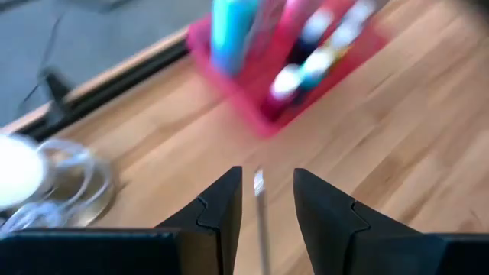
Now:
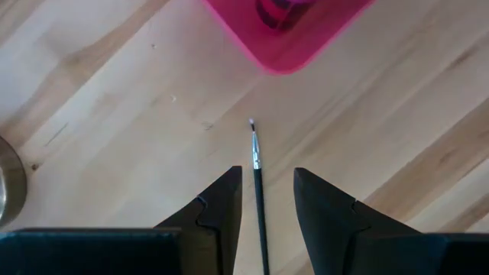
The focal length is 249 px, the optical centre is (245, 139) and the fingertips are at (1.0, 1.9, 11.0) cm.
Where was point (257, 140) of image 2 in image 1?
[262, 174]
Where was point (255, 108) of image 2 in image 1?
[261, 157]
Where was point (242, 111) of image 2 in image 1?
[254, 159]
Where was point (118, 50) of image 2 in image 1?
[188, 125]
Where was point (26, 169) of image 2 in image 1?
[118, 186]
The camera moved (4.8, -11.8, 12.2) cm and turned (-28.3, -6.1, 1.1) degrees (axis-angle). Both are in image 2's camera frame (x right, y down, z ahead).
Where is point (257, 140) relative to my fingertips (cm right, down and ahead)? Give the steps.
Same point in image 1: (262, 174)
Lens distortion: small
Without the rotation = (262, 174) rotated by (28.3, 6.1, -1.1) degrees = (291, 46)
Parallax in y = 46 - 140 = -94 px
Pixels from centre = 46 - 139 = -93 px
Depth = (focal length * move down - pixels from centre * move ahead) / parallax = (249 * (-11.8) - (-93) * 12.2) / (-94) = (-2938.2 - (-1134.6)) / (-94) = -1803.6 / (-94) = 19.2 cm
Right of the camera = (x - centre x) * depth / focal length = (257 - 245) * 19.2 / 249 = 0.9 cm
Down from the camera = (y - centre y) * depth / focal length = (140 - 139) * 19.2 / 249 = 0.1 cm
Offset = (right, down, depth) - fingertips = (0.9, 0.1, 19.2) - (1.0, 1.9, 11.0) = (-0.1, -1.8, 8.2) cm
Would closing now pinch that exact spot? no
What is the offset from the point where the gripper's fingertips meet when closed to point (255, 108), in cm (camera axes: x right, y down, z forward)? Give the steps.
Same point in image 1: (261, 157)
Lens distortion: small
Without the rotation = (261, 157) rotated by (28.3, 6.1, -1.1) degrees = (290, 26)
Parallax in y = 26 - 108 = -82 px
Pixels from centre = 26 - 139 = -113 px
Depth = (focal length * move down - pixels from centre * move ahead) / parallax = (249 * (-11.8) - (-113) * 12.2) / (-82) = (-2938.2 - (-1378.6)) / (-82) = -1559.6 / (-82) = 19.0 cm
Right of the camera = (x - centre x) * depth / focal length = (255 - 245) * 19.0 / 249 = 0.8 cm
Down from the camera = (y - centre y) * depth / focal length = (108 - 139) * 19.0 / 249 = -2.4 cm
Offset = (right, down, depth) - fingertips = (0.8, -2.4, 19.0) - (1.0, 1.9, 11.0) = (-0.2, -4.3, 8.0) cm
Would closing now pinch that exact spot? no
